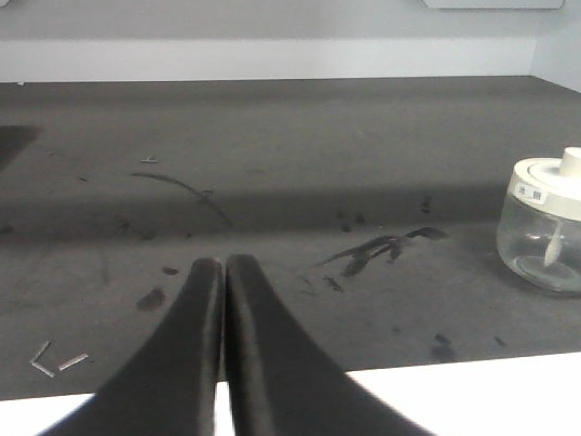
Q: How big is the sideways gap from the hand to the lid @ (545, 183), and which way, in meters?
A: 0.237 meters right.
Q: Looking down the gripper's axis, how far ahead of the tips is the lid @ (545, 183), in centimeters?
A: Around 25.0 centimeters.
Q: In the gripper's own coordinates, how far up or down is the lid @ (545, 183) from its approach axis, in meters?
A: 0.089 meters down.
